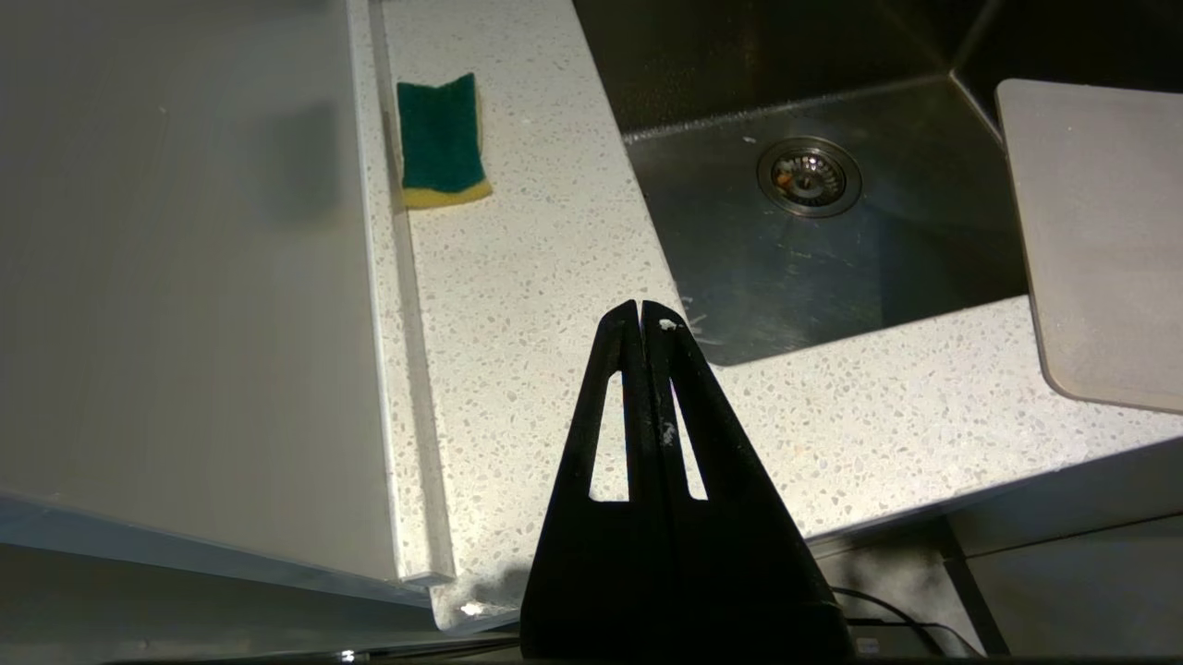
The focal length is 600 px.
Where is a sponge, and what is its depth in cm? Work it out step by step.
Position in the image: (441, 142)
Opposite edges: (401, 146), (479, 137)
Size in the image = sqrt((479 - 401)**2 + (146 - 137)**2) = 79 px
Real size ~ 5.2 cm
Distance = focal length * real size / size in the image = 600 * 5.2 / 79 = 39.5 cm
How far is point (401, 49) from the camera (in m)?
0.458
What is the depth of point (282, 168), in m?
0.264
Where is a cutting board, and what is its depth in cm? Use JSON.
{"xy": [1090, 239], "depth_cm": 39.7}
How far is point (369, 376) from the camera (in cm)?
30.2
